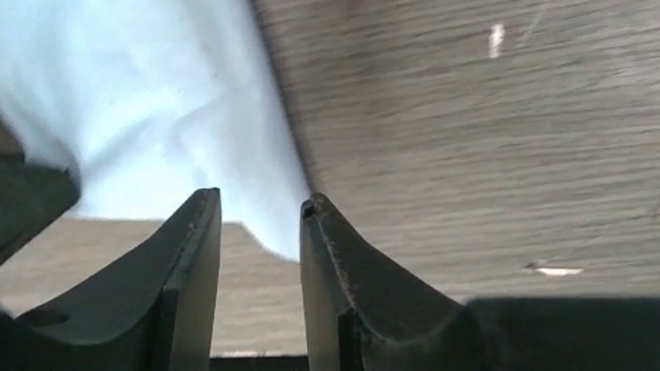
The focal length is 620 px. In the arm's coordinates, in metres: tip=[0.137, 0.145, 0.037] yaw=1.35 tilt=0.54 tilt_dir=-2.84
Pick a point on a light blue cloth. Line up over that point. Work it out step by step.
Light blue cloth: pixel (126, 80)
Going straight down, the gripper lands at: (285, 157)
Error right in the image ≈ -0.047 m
Error up in the image ≈ 0.018 m
Image right, in the arm's axes = (cos(yaw), sin(yaw)) = (cos(1.35), sin(1.35)) = (0.219, 0.976)
Image up, in the arm's axes = (-sin(yaw), cos(yaw)) = (-0.976, 0.219)
Move = error right × image right + error up × image up = -0.047 × (0.219, 0.976) + 0.018 × (-0.976, 0.219) = (-0.028, -0.042) m
Goal = tip + move = (0.137, 0.145) + (-0.028, -0.042) = (0.109, 0.103) m
Distance to move = √((-0.028)² + (-0.042)²) = 0.050 m
Lined up already (within 0.02 m)? 0.050 ≥ 0.02, so no
